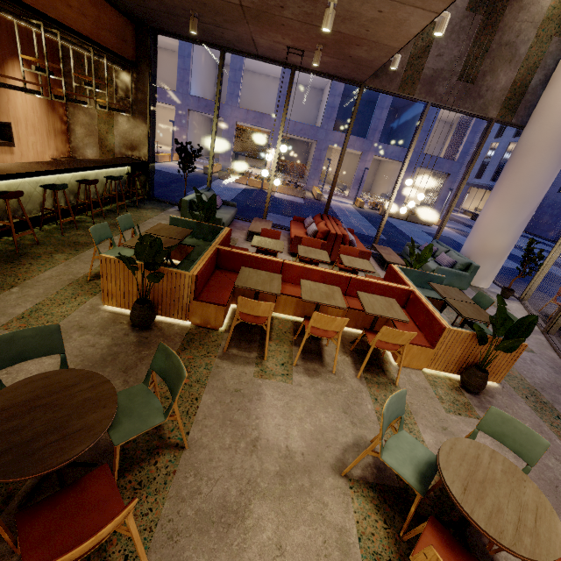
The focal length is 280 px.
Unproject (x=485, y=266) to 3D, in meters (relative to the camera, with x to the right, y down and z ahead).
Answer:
(6.16, -0.44, 8.44)

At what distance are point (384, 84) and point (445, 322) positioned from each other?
723 centimetres

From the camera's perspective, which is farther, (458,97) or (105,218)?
(458,97)

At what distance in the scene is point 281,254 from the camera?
7480 mm

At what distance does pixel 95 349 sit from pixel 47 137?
8.09m

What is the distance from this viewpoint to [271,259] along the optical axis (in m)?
4.79

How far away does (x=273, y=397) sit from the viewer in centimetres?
320

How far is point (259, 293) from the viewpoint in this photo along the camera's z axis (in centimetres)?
417

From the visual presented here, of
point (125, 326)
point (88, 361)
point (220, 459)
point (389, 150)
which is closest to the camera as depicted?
point (220, 459)

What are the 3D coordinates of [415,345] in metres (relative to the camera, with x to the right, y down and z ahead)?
(1.96, 0.95, 4.09)

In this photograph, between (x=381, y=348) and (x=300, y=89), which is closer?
(x=381, y=348)

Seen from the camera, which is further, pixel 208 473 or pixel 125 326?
pixel 125 326

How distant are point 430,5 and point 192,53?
79.9 ft

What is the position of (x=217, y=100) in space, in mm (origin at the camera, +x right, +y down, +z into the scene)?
(-1828, -5253, 8180)

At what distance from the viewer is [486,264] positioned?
8.41 metres

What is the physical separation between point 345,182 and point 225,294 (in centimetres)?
3187

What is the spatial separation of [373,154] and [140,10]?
21311mm

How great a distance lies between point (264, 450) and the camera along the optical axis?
2633 mm

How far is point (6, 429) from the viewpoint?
5.29 ft

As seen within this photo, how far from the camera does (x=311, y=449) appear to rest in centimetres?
274

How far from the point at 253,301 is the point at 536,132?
29.1 ft

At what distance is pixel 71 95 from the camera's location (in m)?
8.24

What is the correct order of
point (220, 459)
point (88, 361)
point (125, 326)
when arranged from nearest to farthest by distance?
point (220, 459) → point (88, 361) → point (125, 326)
